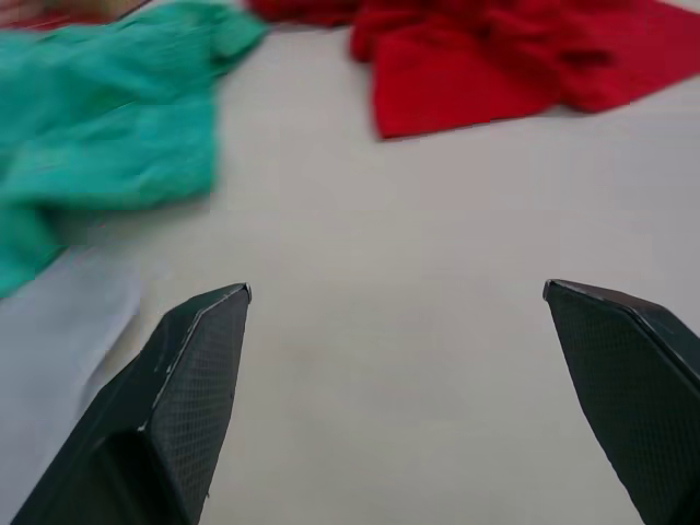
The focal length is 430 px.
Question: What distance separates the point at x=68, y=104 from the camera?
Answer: Around 25 centimetres.

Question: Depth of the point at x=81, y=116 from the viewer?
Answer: Looks like 25 centimetres.

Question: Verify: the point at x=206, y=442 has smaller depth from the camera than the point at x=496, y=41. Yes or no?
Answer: Yes.

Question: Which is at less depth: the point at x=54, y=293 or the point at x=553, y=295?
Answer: The point at x=553, y=295, by the look of it.

